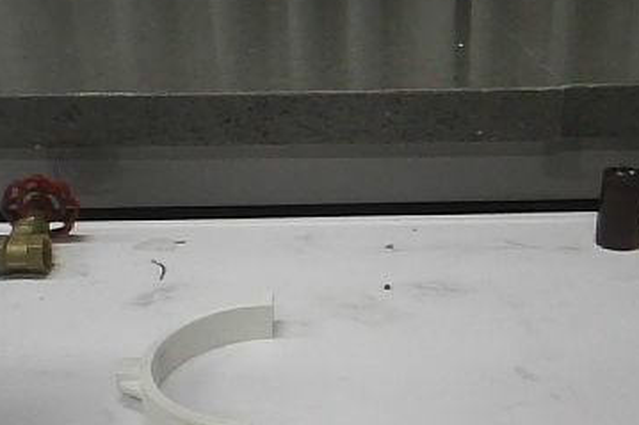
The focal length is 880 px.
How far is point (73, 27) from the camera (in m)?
1.327
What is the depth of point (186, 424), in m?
0.386
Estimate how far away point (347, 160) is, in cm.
65.6
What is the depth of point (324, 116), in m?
0.623
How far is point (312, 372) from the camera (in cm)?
46.0
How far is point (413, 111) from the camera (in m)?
0.620
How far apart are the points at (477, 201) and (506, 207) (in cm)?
2.2
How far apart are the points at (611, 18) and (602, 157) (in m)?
0.739
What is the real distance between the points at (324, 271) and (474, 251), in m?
0.105
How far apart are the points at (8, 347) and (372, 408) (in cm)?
20.9
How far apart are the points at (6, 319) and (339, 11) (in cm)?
89.8
